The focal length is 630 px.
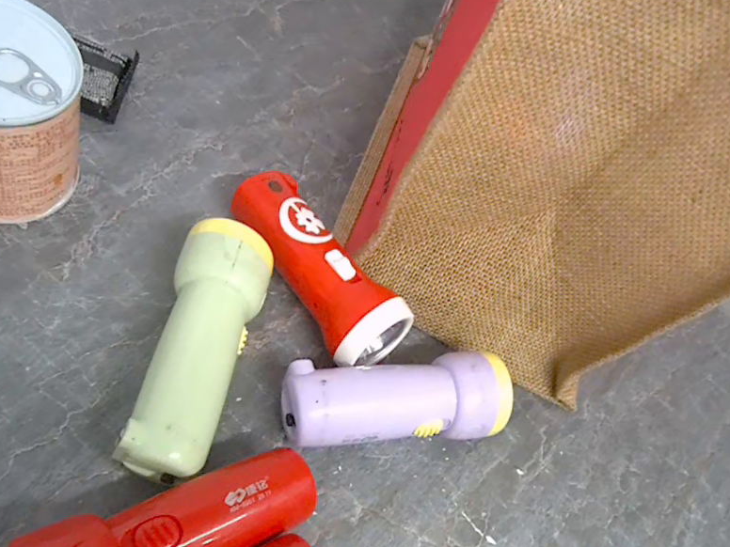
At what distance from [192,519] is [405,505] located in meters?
0.126

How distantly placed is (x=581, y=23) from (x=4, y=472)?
294 mm

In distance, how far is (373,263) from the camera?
1.213 feet

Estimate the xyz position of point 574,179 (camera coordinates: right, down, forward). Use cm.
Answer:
(10.7, -4.2, 33.7)

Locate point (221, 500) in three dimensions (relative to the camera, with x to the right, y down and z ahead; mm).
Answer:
(-59, 87, 246)

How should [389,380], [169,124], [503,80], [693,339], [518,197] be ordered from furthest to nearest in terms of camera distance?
1. [693,339]
2. [169,124]
3. [518,197]
4. [389,380]
5. [503,80]

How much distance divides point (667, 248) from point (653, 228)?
1.2 cm

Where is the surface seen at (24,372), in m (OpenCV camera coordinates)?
(-0.154, 0.043, 0.281)

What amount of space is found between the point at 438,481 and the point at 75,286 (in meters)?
0.211

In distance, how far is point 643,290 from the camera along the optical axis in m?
0.344

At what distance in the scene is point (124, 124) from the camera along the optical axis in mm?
385

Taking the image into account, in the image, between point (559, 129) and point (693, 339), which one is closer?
point (559, 129)

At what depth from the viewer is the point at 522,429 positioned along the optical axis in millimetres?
382

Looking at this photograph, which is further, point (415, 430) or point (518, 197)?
point (518, 197)

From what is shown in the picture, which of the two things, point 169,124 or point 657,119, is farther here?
point 169,124

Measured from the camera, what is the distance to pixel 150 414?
0.261m

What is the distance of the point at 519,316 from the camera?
1.270ft

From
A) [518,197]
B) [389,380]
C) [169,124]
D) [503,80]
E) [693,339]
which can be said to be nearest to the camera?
[503,80]

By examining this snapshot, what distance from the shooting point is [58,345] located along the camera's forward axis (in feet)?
0.967

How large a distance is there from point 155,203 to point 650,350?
0.362 metres

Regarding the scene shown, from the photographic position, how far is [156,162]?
1.244 feet

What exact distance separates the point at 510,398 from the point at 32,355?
9.36 inches

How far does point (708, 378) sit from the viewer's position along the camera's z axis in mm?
486
